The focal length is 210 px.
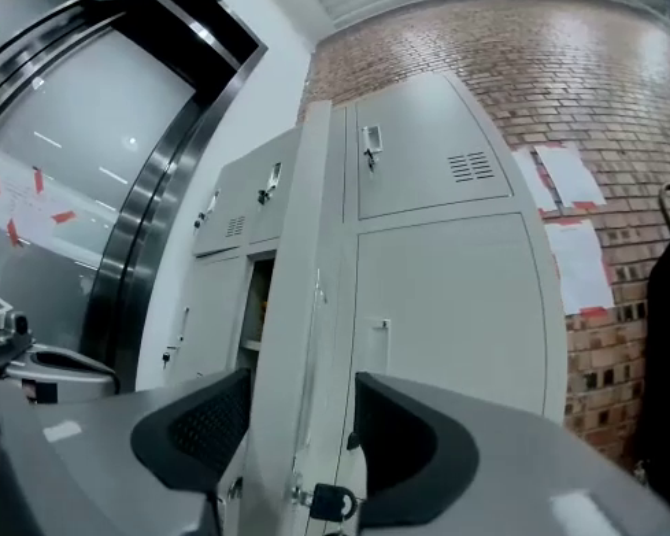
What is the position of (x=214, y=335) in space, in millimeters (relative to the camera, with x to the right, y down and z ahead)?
(-298, 169, 447)

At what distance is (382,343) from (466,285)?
0.136 m

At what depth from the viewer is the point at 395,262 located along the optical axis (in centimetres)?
31.1

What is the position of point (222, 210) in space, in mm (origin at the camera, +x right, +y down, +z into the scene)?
(-379, -201, 630)

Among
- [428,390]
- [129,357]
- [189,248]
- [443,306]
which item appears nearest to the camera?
[428,390]

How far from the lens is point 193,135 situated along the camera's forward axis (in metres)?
0.668

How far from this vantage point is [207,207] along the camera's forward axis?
710mm

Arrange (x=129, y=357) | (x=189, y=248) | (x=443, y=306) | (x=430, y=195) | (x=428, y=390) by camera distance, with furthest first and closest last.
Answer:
(x=189, y=248), (x=129, y=357), (x=430, y=195), (x=443, y=306), (x=428, y=390)

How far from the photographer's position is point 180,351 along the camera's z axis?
1.619 ft

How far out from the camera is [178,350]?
499 mm

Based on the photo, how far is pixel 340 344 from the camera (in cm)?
30.3

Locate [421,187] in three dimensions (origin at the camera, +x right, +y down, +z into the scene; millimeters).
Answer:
(149, -137, 335)

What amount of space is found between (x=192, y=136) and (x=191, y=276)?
64.1 centimetres

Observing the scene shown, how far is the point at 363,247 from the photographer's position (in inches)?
13.60

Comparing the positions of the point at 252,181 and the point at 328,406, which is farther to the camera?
the point at 252,181

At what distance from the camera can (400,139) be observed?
1.283ft

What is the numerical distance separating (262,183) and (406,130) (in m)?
0.415

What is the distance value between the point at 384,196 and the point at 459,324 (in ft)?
0.790

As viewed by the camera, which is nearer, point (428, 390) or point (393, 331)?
point (428, 390)

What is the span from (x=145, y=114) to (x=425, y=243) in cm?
128.2

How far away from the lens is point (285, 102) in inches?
50.57

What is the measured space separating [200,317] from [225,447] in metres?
0.557

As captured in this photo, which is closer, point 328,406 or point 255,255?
point 328,406
